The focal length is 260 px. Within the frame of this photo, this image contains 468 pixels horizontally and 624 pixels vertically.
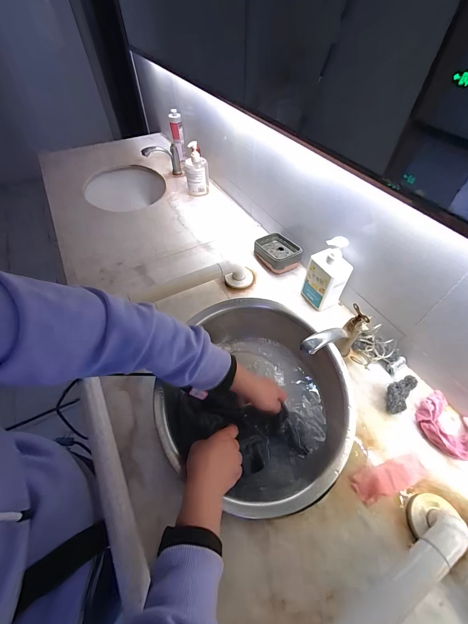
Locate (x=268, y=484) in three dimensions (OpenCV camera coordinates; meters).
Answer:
(0.060, 0.299, 0.444)

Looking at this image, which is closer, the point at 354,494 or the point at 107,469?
the point at 107,469

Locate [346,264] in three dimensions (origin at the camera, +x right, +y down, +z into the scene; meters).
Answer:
(0.245, -0.103, 0.557)

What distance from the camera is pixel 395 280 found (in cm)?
51.8

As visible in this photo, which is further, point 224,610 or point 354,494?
point 354,494

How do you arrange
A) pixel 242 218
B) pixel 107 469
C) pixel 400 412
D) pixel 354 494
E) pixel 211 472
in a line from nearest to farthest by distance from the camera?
pixel 211 472 < pixel 107 469 < pixel 354 494 < pixel 400 412 < pixel 242 218

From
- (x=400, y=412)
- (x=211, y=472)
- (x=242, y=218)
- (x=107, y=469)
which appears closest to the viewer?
(x=211, y=472)

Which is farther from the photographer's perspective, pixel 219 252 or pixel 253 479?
pixel 219 252

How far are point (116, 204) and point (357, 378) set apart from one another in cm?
117.7

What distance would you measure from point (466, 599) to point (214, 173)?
134.8cm

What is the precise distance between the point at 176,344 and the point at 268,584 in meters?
0.361

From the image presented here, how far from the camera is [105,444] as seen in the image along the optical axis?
391 mm

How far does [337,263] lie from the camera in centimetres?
55.6

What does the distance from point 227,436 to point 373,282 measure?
42.7 cm

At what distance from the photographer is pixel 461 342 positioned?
0.542m

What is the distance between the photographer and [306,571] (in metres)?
0.363

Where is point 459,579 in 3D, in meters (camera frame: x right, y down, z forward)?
(0.316, 0.374, 0.357)

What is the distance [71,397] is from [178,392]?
0.220m

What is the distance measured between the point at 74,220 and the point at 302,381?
0.928m

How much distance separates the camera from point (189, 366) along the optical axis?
0.343m

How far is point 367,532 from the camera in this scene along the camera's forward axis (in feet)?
1.275

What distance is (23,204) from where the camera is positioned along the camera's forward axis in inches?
52.00

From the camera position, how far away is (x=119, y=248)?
2.712 feet
